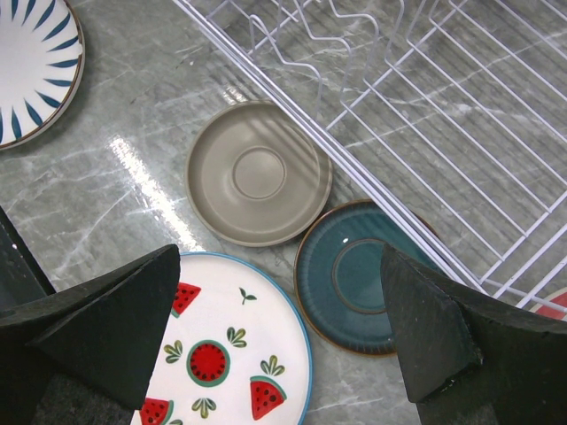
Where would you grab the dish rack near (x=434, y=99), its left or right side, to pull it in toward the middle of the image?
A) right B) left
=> B) left
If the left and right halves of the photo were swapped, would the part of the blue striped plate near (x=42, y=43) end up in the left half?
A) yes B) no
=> B) no
